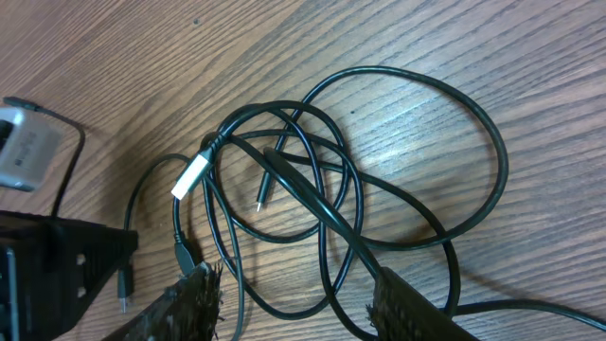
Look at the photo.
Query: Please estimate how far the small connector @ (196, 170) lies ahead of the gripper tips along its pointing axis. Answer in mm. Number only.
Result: 80
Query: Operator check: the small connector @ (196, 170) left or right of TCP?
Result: left
